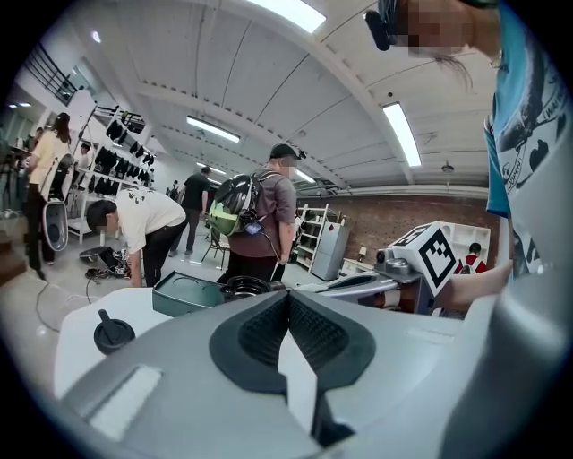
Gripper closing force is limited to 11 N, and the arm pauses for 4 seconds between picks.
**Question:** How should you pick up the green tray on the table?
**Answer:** Grip it gently by one rim and keep it level as you lift.

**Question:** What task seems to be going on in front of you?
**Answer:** Handling items on a white table

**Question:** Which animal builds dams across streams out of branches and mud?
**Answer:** The beaver

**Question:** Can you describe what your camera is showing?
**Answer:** A fisheye view past a gripper's dark ribbed jaws shows a white table with a green tray on it, in a busy workshop with several people, shelves and a brick wall.

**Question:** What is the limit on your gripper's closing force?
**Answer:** 11 N

**Question:** Depth of the green box at column 187, row 294 from the viewer? Tell me briefly.
**Answer:** The depth is 0.32 meters.

**Question:** Estimate how far from the lens the spot at column 246, row 286 is. Tell me briefly.
**Answer:** Depth: 0.27 meters.

